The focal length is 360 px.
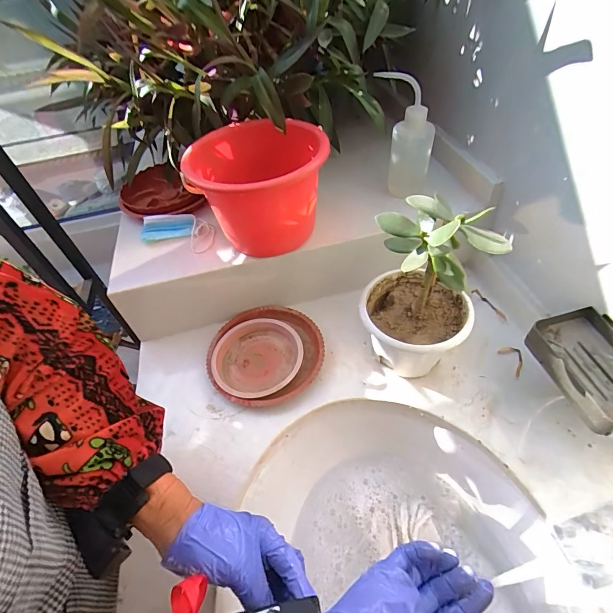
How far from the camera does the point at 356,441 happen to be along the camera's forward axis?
21.91 inches

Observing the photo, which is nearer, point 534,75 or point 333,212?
point 534,75

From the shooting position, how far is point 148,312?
56.8 centimetres

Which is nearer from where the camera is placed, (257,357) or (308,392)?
(308,392)

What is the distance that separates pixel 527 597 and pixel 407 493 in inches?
6.56

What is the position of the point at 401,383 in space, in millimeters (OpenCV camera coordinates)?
(133, 109, 511)

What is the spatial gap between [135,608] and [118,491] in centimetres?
15.7

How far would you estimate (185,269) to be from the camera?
551 millimetres

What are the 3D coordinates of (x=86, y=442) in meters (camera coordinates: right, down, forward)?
(-0.188, 0.116, 0.311)

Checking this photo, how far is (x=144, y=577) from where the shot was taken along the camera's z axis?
15.51 inches

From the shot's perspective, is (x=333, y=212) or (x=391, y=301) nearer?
(x=391, y=301)

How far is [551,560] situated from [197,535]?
1.251ft

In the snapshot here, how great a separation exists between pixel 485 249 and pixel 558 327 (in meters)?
0.174

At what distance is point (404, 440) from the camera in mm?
545

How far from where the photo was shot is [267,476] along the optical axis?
1.558 feet

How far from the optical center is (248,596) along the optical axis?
29.9cm

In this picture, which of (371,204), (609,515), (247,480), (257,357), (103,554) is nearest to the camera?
(609,515)

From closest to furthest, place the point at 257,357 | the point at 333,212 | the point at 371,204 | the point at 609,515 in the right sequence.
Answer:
the point at 609,515, the point at 257,357, the point at 371,204, the point at 333,212

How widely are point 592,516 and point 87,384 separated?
1.425 feet

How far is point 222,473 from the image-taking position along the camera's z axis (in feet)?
1.481

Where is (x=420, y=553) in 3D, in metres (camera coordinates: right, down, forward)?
(0.108, 0.234, 0.345)

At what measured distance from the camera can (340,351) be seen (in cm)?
55.3

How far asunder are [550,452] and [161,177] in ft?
2.450
